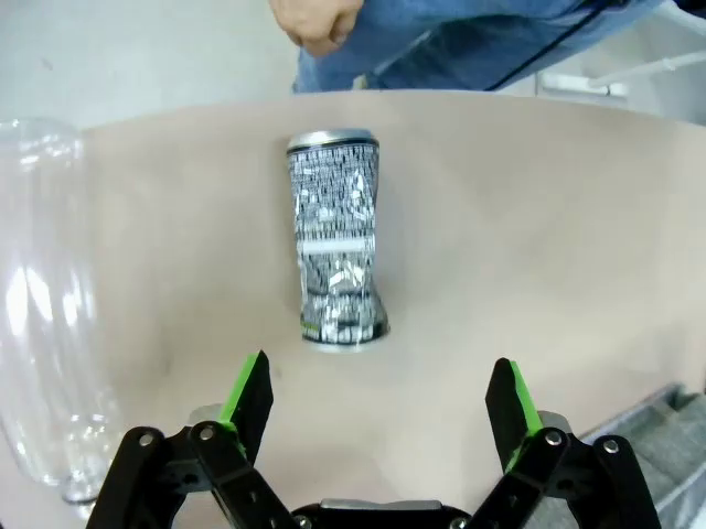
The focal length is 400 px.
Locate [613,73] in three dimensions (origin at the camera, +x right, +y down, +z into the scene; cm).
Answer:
(97.4, -73.7, 113.4)

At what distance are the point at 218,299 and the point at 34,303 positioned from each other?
0.447 ft

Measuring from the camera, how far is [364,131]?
19.5 cm

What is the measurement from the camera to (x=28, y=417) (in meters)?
0.215

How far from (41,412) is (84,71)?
99.8 centimetres

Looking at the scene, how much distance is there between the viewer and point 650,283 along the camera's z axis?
1.020 ft

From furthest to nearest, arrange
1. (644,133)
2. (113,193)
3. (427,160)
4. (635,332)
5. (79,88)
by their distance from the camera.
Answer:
(79,88), (635,332), (644,133), (427,160), (113,193)

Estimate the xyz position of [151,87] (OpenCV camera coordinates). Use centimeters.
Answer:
(-51.5, -46.8, 85.8)

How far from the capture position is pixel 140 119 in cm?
21.2

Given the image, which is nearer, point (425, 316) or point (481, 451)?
point (425, 316)

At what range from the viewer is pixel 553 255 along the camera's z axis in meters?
0.280

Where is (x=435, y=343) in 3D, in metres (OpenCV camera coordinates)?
(0.057, 0.050, 0.269)

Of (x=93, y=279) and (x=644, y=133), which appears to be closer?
(x=93, y=279)

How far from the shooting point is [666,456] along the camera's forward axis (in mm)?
254

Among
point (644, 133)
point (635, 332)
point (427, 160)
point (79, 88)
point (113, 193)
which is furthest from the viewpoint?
point (79, 88)

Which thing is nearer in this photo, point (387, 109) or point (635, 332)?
point (387, 109)

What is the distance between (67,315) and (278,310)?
145 millimetres

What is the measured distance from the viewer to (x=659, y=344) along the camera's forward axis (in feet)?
1.073

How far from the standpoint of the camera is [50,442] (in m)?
0.221

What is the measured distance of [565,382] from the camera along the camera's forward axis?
302mm

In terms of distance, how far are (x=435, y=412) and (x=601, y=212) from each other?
212mm

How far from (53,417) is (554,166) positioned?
42.0cm

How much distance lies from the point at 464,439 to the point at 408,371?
8.3cm
